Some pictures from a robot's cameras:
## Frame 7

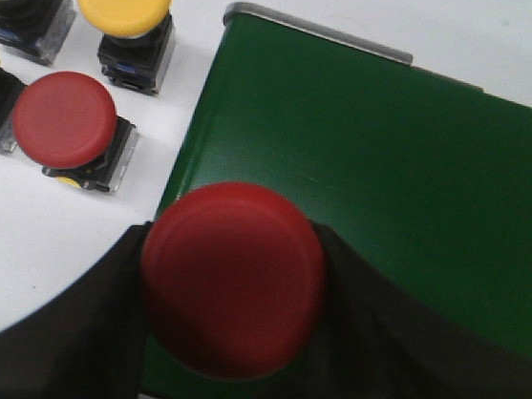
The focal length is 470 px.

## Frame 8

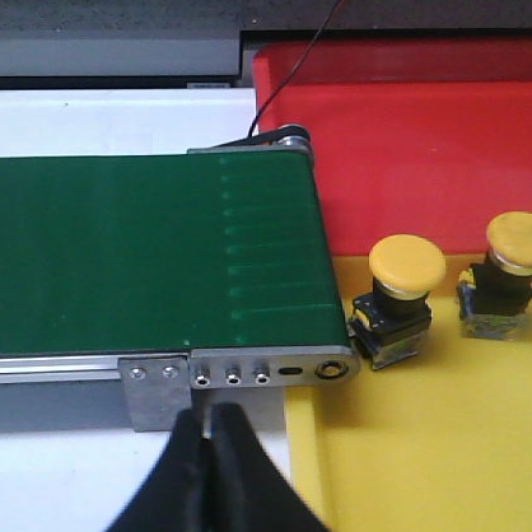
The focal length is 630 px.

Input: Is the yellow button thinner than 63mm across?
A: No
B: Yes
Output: B
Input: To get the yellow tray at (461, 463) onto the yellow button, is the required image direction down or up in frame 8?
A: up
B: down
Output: A
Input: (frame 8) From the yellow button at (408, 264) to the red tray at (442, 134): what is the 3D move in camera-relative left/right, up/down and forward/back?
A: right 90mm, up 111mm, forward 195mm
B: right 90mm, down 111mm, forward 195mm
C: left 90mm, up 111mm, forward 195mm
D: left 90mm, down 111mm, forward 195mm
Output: A
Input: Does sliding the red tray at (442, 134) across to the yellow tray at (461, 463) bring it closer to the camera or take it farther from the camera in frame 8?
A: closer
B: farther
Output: A
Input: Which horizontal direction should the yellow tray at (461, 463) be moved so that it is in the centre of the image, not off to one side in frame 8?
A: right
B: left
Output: B
